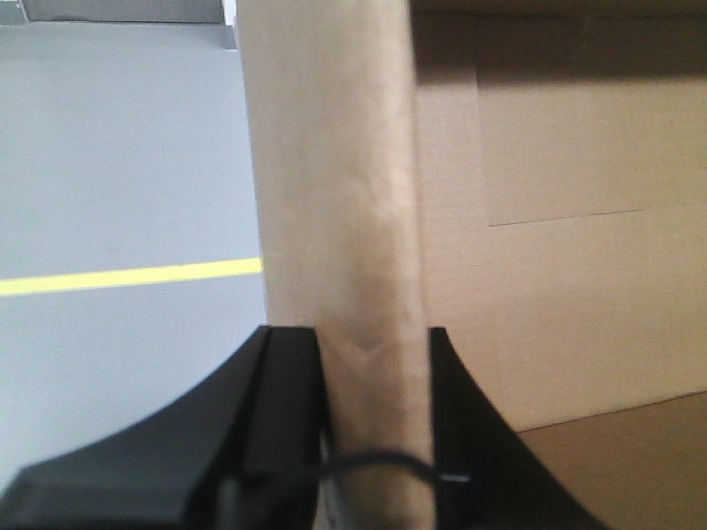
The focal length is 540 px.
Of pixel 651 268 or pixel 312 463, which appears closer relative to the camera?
pixel 312 463

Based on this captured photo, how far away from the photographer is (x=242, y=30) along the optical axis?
18.6 cm

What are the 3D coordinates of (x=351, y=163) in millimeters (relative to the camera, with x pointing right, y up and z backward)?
(2, 12, -88)

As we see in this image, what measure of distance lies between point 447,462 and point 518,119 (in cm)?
29.3

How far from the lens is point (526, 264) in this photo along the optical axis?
1.108ft

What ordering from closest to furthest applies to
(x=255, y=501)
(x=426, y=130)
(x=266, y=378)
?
1. (x=255, y=501)
2. (x=266, y=378)
3. (x=426, y=130)

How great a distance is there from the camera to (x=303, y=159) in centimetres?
11.4

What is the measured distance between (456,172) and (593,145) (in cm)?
9.9

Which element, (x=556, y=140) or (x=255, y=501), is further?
(x=556, y=140)

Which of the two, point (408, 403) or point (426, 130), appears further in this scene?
point (426, 130)

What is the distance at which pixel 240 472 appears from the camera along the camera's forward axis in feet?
0.235

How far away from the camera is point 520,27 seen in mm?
328

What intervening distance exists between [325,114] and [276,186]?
0.050 m

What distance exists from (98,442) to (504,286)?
11.61 inches

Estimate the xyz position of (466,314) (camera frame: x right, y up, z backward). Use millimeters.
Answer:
(75, -44, -327)

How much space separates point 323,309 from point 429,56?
9.71 inches

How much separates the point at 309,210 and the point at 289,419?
0.044 meters

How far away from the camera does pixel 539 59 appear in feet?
1.086

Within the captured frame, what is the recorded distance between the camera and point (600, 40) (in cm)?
34.9

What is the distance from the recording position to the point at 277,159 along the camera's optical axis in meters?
0.142

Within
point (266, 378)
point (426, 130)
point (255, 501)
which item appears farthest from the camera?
point (426, 130)

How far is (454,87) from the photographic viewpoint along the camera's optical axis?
31.8 centimetres

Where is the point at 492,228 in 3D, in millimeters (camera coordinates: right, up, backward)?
(91, 8, -332)
